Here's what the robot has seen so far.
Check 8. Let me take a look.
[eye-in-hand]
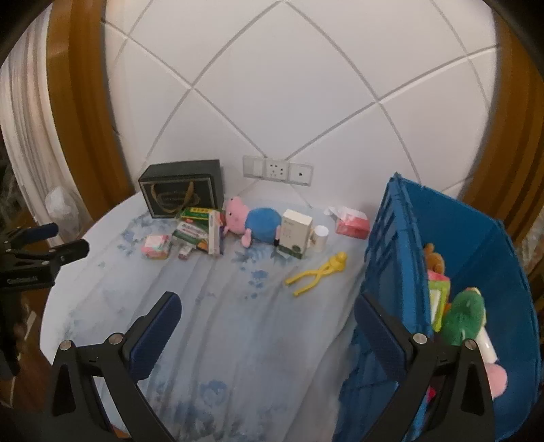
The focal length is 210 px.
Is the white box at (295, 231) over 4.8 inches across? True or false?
false
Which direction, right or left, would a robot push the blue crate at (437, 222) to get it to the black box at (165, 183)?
left
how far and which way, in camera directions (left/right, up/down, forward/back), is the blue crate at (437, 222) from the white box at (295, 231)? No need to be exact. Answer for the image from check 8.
right 15 inches, up 1 inch, back 5 inches
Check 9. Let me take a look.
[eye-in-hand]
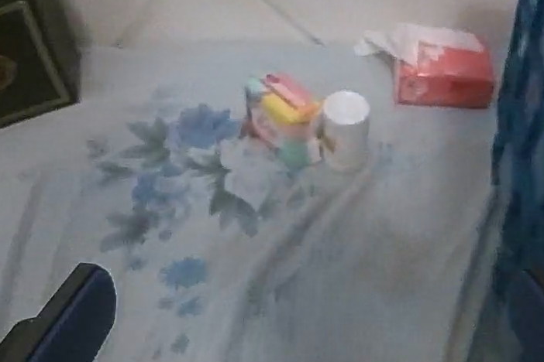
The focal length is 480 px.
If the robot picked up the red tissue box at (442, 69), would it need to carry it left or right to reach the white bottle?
left
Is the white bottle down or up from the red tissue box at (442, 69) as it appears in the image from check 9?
down
